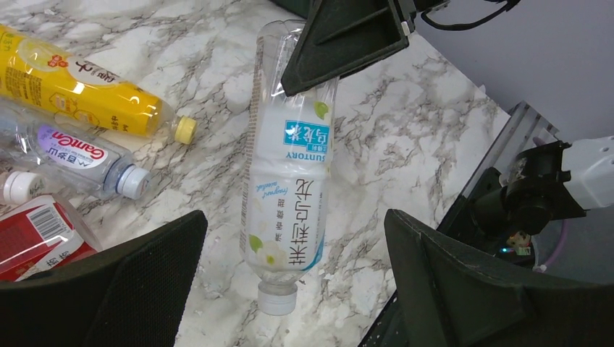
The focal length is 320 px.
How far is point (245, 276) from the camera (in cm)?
34.1
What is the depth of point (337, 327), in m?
0.35
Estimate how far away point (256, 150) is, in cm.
21.3
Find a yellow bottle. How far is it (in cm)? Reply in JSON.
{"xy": [50, 79], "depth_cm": 30.2}
